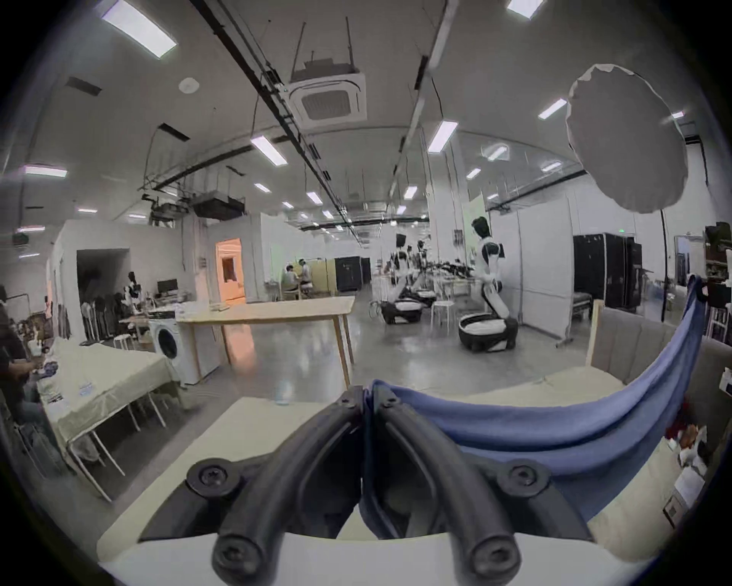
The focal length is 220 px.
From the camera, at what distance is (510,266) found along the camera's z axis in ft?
9.901

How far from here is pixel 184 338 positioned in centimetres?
166.7

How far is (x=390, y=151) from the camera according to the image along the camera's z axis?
6.266 m

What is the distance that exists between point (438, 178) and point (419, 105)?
7.737 feet

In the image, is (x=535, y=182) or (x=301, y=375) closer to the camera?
(x=301, y=375)

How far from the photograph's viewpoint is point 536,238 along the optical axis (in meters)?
2.319

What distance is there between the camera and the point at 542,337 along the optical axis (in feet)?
7.288

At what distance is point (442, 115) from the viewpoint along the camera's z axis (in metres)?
3.912

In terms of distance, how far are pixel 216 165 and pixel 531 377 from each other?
926.2 centimetres

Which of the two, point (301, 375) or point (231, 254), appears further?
point (231, 254)

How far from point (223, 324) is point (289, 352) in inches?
55.07

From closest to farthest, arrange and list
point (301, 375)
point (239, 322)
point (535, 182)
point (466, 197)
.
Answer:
point (239, 322), point (301, 375), point (466, 197), point (535, 182)

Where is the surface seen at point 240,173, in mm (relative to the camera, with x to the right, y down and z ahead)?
(-4693, -4518, 6410)

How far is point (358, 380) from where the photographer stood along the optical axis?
2006 millimetres

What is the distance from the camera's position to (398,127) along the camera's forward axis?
495.1cm

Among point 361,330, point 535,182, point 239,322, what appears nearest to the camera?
point 239,322

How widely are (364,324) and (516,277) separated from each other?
9.065 feet

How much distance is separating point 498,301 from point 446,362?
3.044ft

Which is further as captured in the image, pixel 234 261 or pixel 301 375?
pixel 234 261

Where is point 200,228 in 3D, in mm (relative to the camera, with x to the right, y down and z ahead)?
(-5610, -2219, 5738)

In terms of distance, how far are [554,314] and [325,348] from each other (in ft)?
10.438

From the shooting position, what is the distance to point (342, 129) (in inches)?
195.25

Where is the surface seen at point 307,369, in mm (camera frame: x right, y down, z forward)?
(-667, 863, 2305)
